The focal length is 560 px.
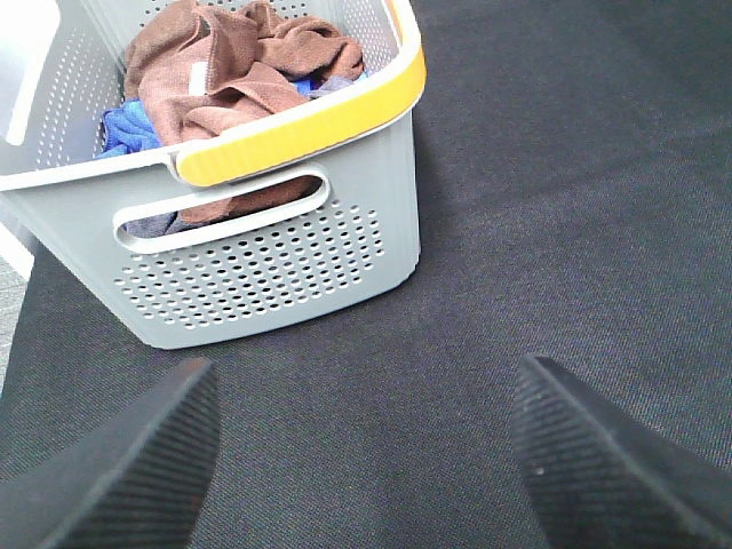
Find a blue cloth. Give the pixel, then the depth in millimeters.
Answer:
(128, 125), 484 millimeters

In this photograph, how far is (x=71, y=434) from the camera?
0.403 m

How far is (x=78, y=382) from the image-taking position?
430 mm

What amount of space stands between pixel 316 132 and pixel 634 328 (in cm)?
26.1

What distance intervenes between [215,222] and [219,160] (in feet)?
0.292

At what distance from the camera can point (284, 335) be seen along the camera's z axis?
1.404ft

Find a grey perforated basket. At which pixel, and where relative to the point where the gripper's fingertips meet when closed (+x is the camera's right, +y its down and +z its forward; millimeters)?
[287,263], offset (-50, -22, 246)

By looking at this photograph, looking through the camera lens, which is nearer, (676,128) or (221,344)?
(221,344)

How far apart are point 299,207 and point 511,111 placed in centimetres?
31.1

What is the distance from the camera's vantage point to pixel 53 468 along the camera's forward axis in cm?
7.7

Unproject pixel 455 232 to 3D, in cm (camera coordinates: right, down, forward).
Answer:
(7.6, -1.4, 46.7)

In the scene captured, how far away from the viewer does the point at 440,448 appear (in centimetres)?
35.7

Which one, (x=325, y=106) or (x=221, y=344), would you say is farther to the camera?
(x=221, y=344)

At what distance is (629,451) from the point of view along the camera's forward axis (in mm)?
81

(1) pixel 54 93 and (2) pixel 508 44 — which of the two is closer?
(1) pixel 54 93

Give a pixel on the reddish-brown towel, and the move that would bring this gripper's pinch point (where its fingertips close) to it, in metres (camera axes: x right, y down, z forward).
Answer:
(246, 68), offset (-0.107, -0.198, 0.399)

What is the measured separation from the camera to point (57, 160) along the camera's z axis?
1.351ft

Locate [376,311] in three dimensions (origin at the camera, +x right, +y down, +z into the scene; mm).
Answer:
(10, 47, 429)

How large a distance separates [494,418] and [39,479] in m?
0.326

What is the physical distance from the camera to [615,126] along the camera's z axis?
1.694ft
